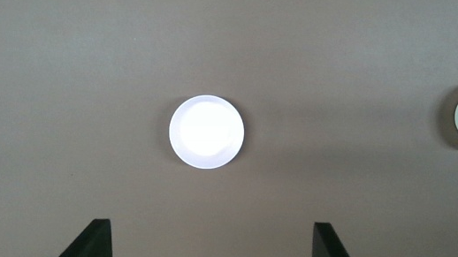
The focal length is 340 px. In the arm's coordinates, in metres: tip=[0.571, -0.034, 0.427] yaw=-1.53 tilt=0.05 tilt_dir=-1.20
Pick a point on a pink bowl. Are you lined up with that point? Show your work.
Pink bowl: at (206, 132)
Going straight down, the gripper lands at: (217, 131)
Offset right in the picture ≈ -0.019 m
Offset up in the picture ≈ 0.000 m
Picture right, in the arm's axes = (cos(yaw), sin(yaw)) = (cos(-1.53), sin(-1.53)) = (0.041, -0.999)
Picture up, in the arm's axes = (-sin(yaw), cos(yaw)) = (0.999, 0.041)
Move = offset right * picture right + offset up * picture up = -0.019 * (0.041, -0.999) + 0.000 * (0.999, 0.041) = (-0.001, 0.019) m
Target = tip + move = (0.571, -0.034) + (-0.001, 0.019) = (0.570, -0.015) m
Length of the move = sqrt((-0.001)^2 + 0.019^2) = 0.019 m
Lined up (within 0.02 m)? 0.019 < 0.02, so yes
